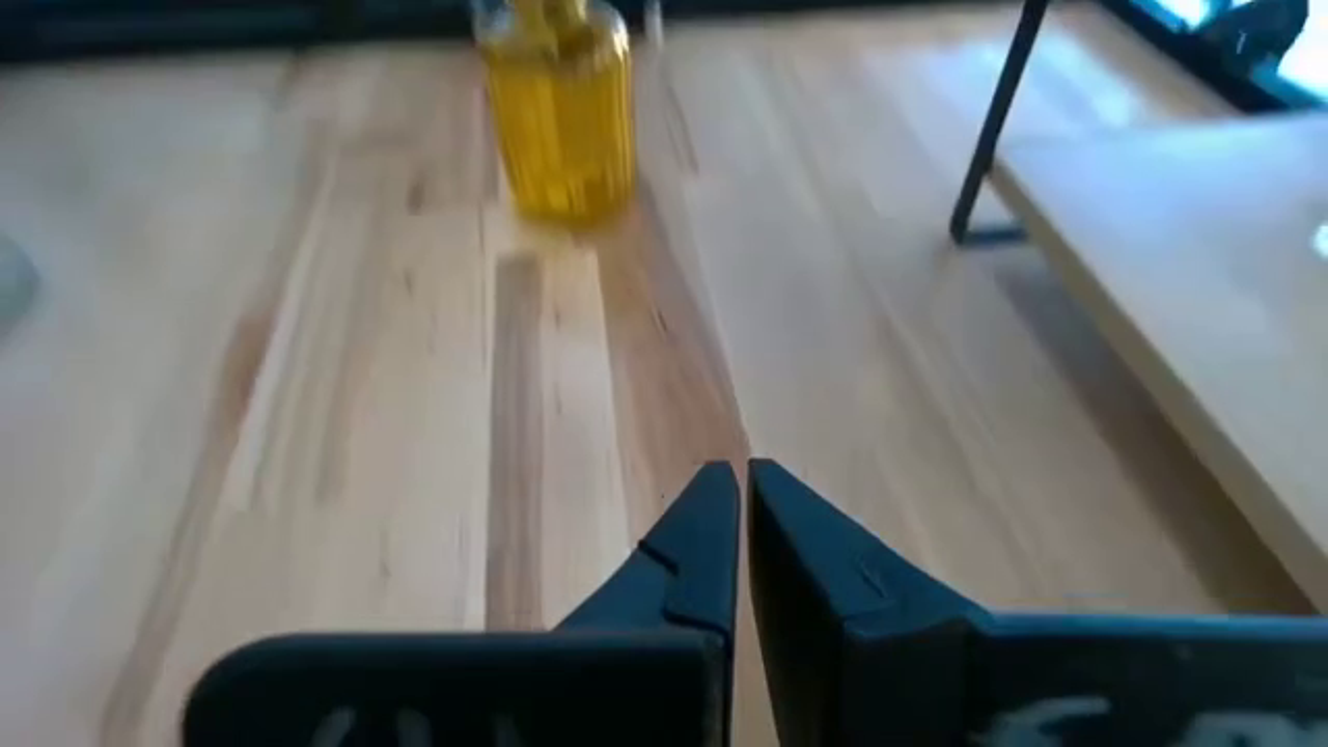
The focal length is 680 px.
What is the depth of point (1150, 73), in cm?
40.6
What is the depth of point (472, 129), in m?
0.365
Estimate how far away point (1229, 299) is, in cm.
21.5
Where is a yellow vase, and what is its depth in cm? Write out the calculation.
Position in the image: (557, 115)
Opposite edges: (492, 118), (631, 113)
Size in the image = sqrt((631 - 492)^2 + (118 - 113)^2) = 139 px
Physical size: about 5.9 cm
Distance from the camera = focal length * physical size / size in the image = 680 * 5.9 / 139 = 28.9 cm
